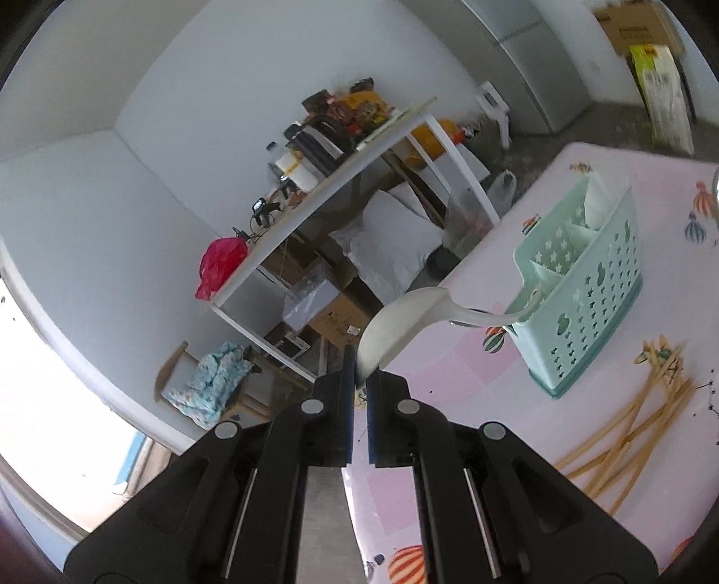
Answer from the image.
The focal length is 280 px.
Input: Please give distance of the spoon at pixel [405, 319] from the spot at pixel [323, 154]. Give it in meters. It may not be in the frame, in which case answer "can't see it".
Output: 0.88
